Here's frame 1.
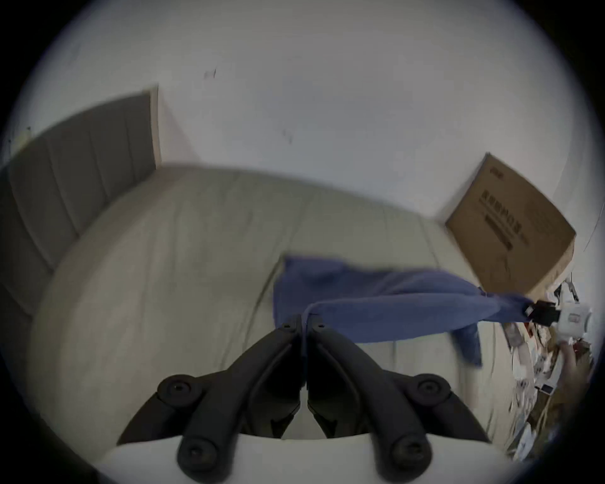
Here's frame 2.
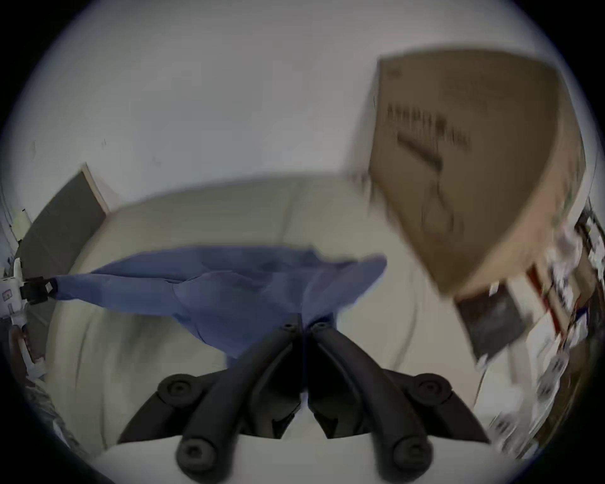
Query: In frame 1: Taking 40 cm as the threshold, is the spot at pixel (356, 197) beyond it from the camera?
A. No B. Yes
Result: B
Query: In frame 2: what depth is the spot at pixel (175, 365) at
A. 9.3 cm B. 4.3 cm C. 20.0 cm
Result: C
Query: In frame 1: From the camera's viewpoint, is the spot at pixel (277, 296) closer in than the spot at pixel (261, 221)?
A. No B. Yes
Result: B
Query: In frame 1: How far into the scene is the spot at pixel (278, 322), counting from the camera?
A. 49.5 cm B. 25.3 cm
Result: B
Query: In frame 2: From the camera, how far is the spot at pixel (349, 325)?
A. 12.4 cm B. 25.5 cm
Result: B
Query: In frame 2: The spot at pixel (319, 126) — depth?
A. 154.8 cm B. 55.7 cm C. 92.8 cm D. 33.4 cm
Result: B
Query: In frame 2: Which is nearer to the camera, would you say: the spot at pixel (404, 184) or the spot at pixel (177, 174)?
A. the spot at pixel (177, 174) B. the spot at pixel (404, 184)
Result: B
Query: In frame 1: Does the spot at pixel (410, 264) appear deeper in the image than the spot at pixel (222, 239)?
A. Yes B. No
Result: A
